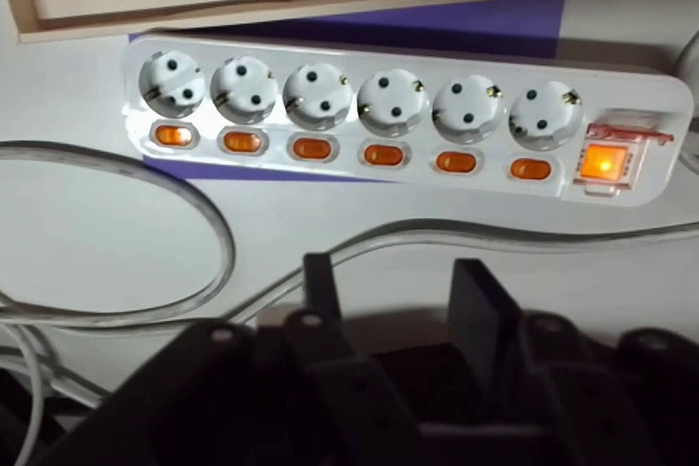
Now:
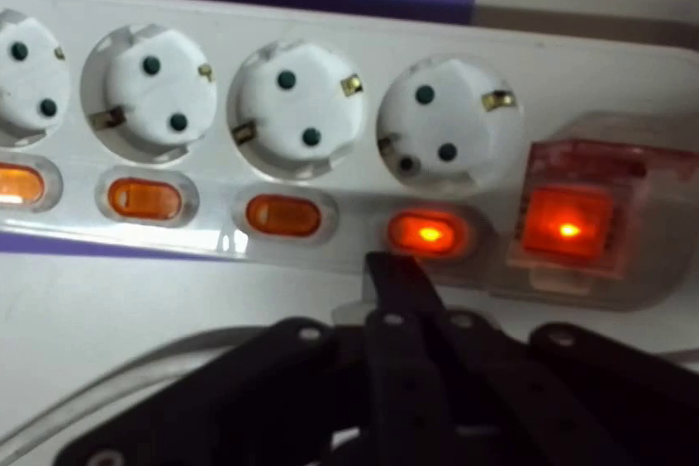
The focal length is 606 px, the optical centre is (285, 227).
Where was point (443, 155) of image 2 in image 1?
[539, 126]
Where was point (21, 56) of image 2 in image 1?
[313, 79]
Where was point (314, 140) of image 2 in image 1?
[469, 120]
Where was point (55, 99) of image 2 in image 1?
[331, 101]
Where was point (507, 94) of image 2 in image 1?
[577, 98]
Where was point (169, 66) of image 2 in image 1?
[394, 82]
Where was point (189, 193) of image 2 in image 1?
[407, 152]
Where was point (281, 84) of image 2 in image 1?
[453, 90]
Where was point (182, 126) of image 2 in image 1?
[398, 113]
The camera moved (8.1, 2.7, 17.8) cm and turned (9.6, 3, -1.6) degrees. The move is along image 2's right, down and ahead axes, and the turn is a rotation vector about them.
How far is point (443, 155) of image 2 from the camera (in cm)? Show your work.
Same point in image 1: (539, 126)
Lens distortion: small
With the camera's turn undone = (539, 126) rotated by (-9.6, -3, 1.6) degrees = (501, 236)
Parallax in y = 236 - 155 = 81 px
Pixels from centre = 236 - 227 = 9 px
Depth = (focal length * move down - pixels from centre * move ahead) / parallax = (606 * 2.7 - 9 * 17.8) / 81 = (1636.2 - 160.2) / 81 = 1476 / 81 = 18.2 cm
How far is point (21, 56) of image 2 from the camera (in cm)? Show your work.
Same point in image 1: (313, 79)
Lens distortion: small
With the camera's turn undone = (313, 79) rotated by (-9.6, -3, 1.6) degrees = (283, 184)
Parallax in x = 283 - 21 = 262 px
Pixels from centre = 283 - 285 = -2 px
Depth = (focal length * move right - pixels from centre * move ahead) / parallax = (606 * 8.1 - (-2) * 17.8) / 262 = (4908.6 - (-35.6)) / 262 = 4944.2 / 262 = 18.9 cm
